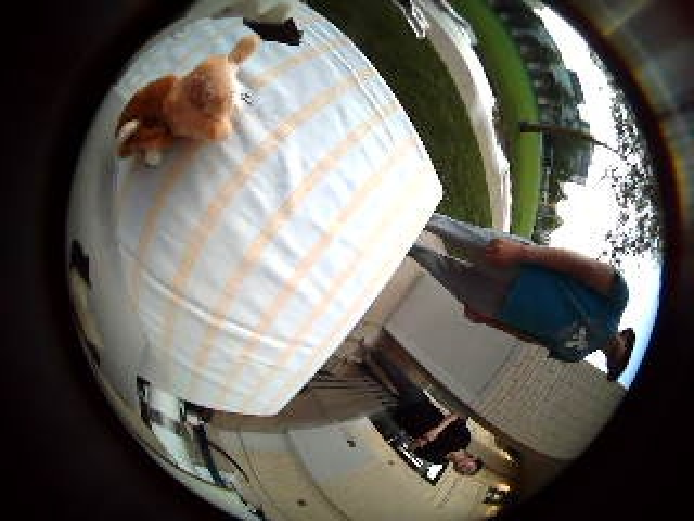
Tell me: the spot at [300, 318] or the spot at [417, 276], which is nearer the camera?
That's the spot at [300, 318].
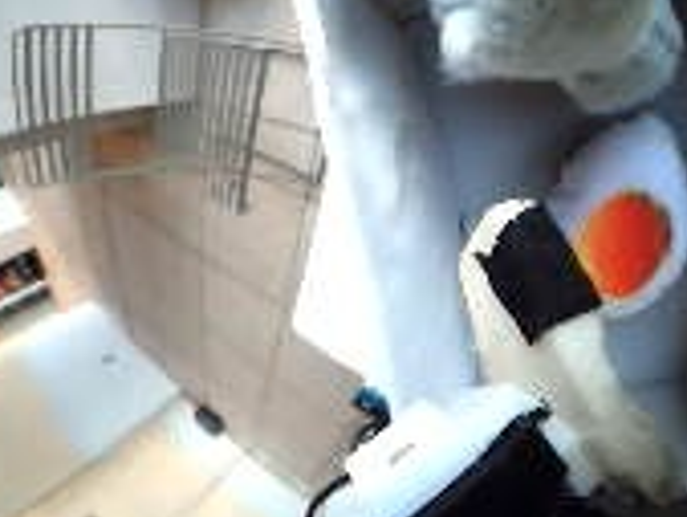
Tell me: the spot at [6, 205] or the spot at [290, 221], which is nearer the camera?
That's the spot at [290, 221].
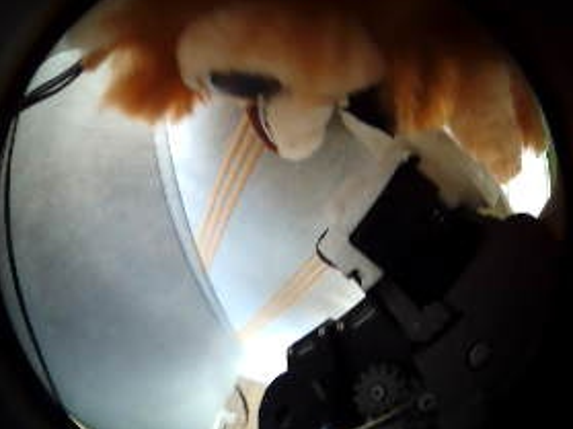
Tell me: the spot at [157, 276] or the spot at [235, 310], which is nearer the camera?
That's the spot at [157, 276].
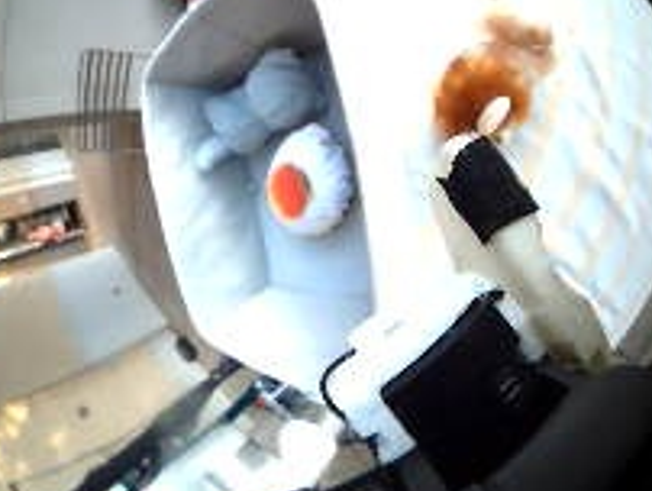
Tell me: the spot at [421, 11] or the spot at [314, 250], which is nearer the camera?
That's the spot at [421, 11].
